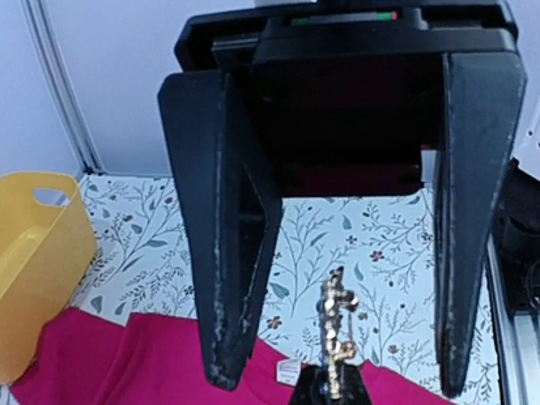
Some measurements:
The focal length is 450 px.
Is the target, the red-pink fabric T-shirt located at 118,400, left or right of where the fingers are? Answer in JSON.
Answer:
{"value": "left"}
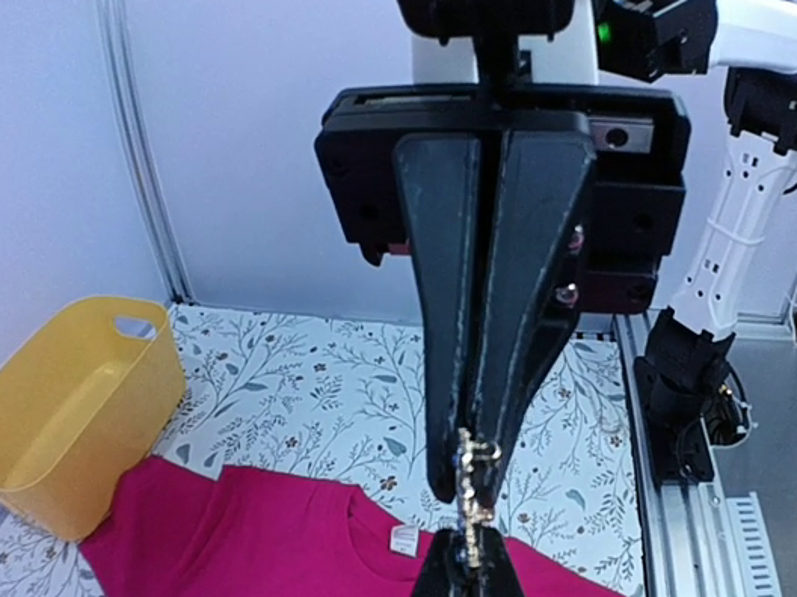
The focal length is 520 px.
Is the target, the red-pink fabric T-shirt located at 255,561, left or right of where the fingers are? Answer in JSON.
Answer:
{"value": "left"}
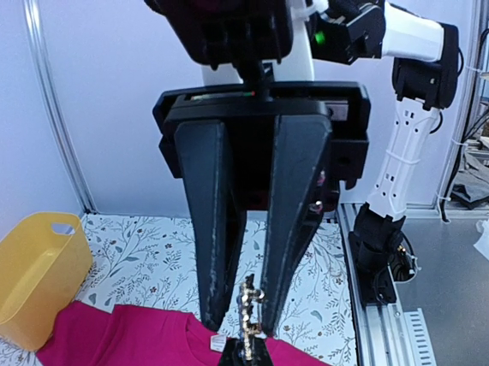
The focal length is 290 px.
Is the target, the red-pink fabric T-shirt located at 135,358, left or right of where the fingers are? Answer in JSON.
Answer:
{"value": "left"}
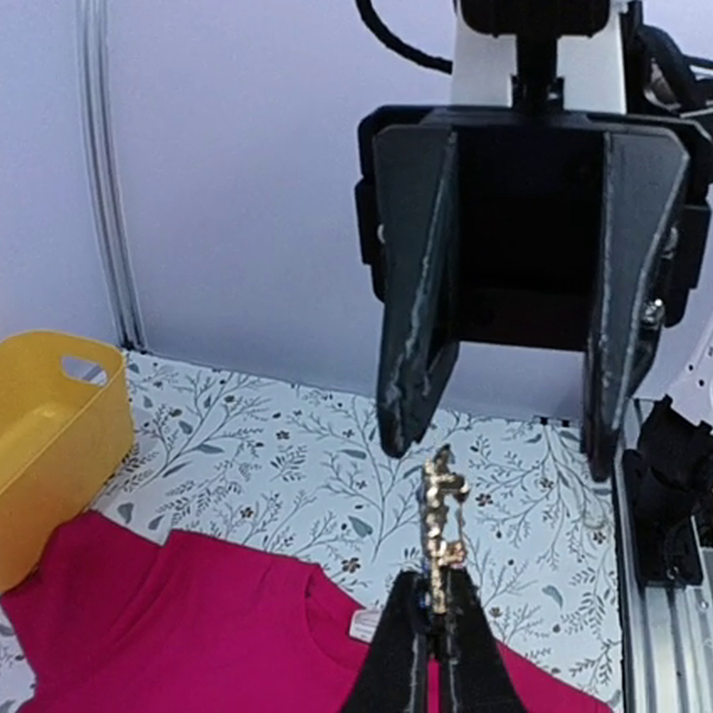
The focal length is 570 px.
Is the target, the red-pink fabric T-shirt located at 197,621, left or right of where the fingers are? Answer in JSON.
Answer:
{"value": "left"}
